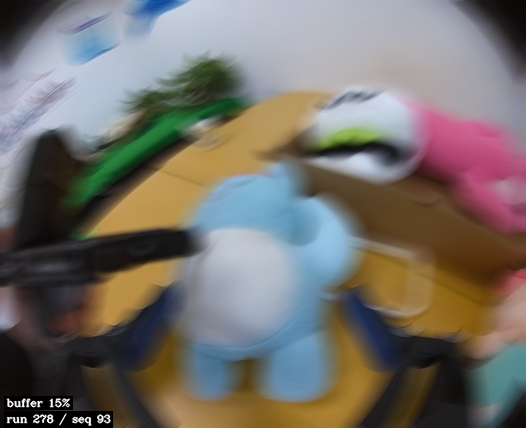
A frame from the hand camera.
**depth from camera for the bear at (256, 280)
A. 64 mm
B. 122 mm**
B.

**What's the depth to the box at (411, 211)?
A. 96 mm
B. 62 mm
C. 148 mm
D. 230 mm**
C.

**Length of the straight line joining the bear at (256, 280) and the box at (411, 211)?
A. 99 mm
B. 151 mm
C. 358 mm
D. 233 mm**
B.

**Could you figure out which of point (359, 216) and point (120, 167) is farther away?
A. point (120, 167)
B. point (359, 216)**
A.

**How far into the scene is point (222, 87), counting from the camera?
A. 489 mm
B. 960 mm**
B.

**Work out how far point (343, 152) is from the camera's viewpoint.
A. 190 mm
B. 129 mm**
A.

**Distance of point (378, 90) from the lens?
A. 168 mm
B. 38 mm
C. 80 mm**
A.

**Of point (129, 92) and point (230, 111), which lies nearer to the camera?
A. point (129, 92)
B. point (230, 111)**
B.

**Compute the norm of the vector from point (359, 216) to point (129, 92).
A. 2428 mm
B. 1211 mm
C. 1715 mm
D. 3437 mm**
A.

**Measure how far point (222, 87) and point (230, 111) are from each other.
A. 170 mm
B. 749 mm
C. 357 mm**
A.

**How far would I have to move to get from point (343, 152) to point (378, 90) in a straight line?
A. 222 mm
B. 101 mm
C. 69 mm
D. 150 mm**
B.

